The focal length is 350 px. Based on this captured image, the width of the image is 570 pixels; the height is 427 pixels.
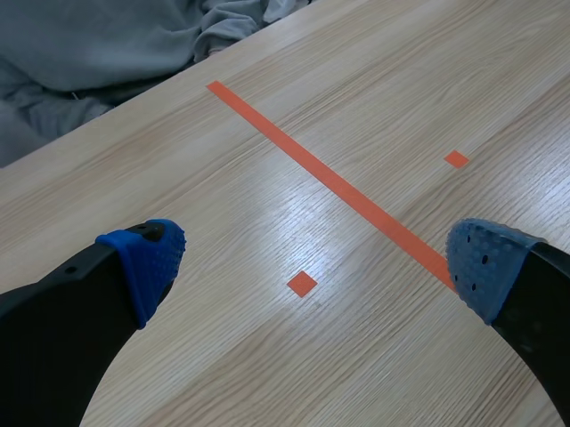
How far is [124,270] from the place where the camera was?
87 mm

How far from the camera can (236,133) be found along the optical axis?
1.387 ft

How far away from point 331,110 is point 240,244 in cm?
20.2

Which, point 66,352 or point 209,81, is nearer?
point 66,352

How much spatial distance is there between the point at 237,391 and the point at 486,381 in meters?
0.186

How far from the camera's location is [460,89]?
41.4cm

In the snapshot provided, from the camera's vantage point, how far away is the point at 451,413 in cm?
24.6

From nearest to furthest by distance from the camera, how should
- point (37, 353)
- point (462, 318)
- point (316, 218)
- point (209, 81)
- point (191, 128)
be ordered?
point (37, 353)
point (462, 318)
point (316, 218)
point (191, 128)
point (209, 81)

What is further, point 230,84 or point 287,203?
point 230,84

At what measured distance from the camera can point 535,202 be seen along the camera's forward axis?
32.4 centimetres

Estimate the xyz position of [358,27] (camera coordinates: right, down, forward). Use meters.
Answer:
(0.103, -0.282, 0.506)

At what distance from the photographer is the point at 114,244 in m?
0.085

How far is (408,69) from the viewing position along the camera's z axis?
444 mm

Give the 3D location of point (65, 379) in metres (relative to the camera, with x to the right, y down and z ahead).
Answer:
(-0.046, 0.033, 0.072)

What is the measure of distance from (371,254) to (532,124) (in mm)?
236

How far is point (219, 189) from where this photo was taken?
0.381 metres

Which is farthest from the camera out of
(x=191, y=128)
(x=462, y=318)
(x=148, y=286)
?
(x=191, y=128)

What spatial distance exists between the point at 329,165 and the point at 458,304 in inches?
7.29

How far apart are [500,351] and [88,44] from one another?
73.2cm

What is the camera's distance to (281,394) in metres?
0.266

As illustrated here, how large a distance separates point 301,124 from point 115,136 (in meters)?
0.241

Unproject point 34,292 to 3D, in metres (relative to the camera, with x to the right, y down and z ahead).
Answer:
(-0.048, 0.014, 0.065)

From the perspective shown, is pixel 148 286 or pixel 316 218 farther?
pixel 316 218
